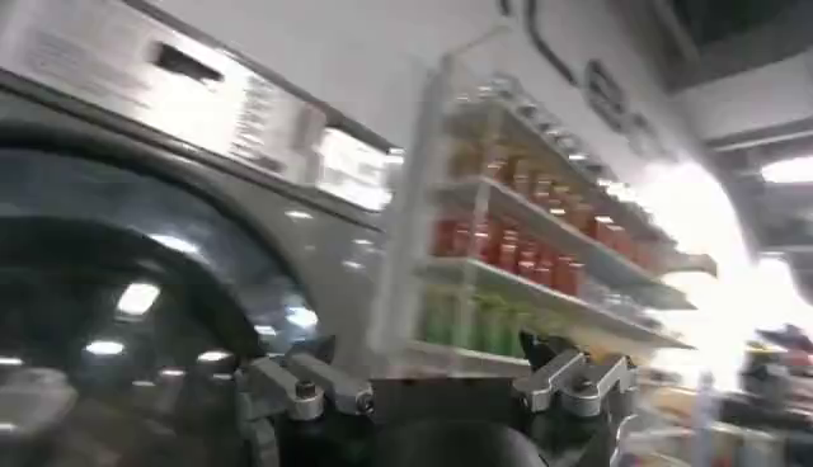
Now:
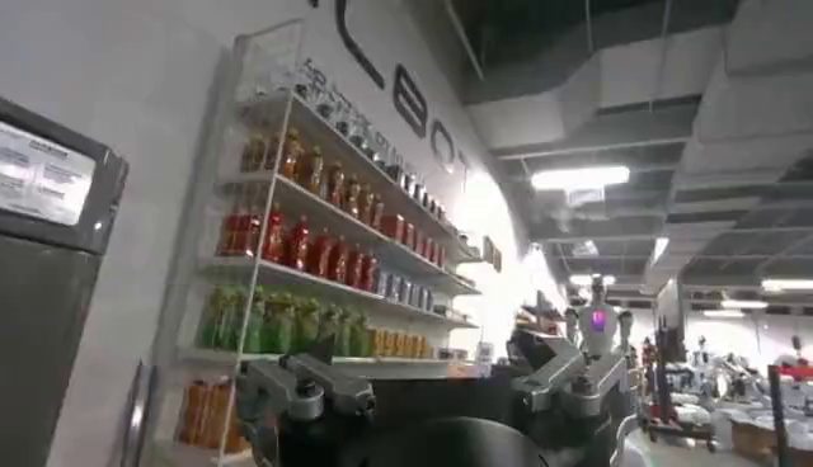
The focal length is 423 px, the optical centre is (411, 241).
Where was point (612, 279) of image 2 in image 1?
out of view
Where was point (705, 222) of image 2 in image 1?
out of view
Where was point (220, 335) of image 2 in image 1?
[435, 330]
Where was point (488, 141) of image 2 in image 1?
[701, 130]
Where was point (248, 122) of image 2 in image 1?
[454, 132]
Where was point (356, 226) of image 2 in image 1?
[560, 229]
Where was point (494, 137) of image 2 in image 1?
[709, 125]
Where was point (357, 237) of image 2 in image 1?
[561, 241]
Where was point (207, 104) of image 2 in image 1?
[419, 121]
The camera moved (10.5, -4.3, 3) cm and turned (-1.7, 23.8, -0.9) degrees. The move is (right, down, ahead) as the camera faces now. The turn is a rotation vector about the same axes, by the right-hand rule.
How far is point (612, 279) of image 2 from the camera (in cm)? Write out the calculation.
In image 1: out of view, so can't triangulate
Depth by eye ≈ 789.5 cm
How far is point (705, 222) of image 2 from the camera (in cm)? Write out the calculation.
In image 1: out of view, so can't triangulate
Depth by eye ≈ 659.3 cm
